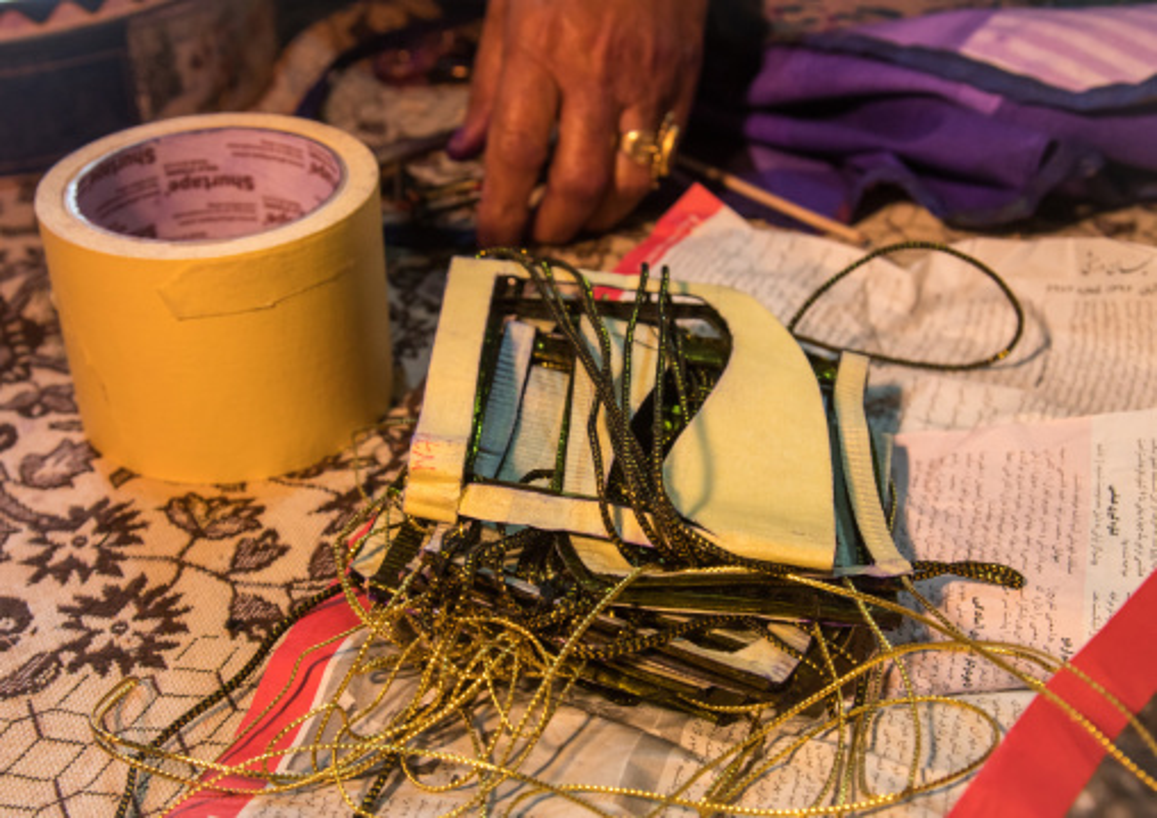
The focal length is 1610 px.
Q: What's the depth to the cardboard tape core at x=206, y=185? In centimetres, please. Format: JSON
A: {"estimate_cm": 46.4}
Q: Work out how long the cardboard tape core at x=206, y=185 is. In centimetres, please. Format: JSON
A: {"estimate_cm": 8.0}
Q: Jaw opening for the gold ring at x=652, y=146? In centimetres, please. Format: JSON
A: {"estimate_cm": 1.8}
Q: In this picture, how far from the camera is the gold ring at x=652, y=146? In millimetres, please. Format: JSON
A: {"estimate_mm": 529}
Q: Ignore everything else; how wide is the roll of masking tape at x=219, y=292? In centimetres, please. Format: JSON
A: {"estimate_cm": 9.7}
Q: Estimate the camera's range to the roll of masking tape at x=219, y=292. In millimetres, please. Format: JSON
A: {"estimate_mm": 405}
